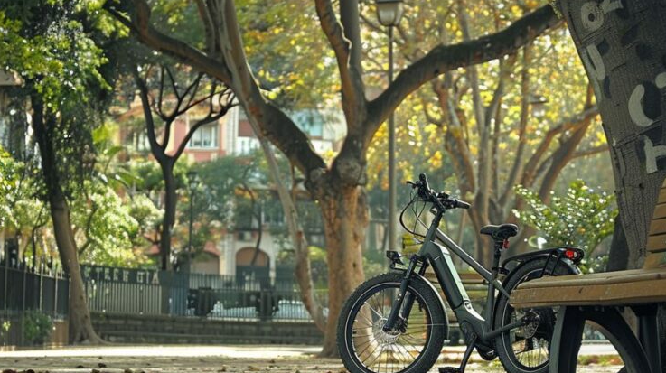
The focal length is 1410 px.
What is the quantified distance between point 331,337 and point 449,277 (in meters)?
10.5

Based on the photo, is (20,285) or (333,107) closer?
(20,285)

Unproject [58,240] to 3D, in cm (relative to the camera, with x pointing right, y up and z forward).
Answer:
(-609, -120, 3133)

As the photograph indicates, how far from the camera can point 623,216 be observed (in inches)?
340

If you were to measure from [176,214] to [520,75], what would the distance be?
4247 cm

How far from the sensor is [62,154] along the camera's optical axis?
30652 mm

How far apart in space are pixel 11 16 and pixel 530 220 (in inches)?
417

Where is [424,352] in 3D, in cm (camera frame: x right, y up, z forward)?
(61, -111, 939)

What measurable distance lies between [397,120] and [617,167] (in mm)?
27549

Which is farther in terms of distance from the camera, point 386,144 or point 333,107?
point 333,107

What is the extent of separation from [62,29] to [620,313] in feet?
70.3

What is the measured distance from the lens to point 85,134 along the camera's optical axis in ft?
101

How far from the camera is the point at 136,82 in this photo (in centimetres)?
3812

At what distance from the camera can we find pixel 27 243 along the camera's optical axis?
4556 centimetres

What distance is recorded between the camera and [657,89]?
8.33 meters

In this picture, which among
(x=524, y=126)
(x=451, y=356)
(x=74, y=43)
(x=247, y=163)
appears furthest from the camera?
(x=247, y=163)

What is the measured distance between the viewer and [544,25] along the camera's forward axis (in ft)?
62.2

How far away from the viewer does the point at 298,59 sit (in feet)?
105

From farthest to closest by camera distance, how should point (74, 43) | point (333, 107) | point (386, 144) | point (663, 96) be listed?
point (333, 107) > point (386, 144) > point (74, 43) > point (663, 96)

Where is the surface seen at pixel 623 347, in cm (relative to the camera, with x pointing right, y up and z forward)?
(151, -84, 736)

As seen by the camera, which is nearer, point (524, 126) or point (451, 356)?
point (451, 356)

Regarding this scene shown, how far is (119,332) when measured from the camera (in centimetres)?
3662

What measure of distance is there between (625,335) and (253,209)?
6567cm
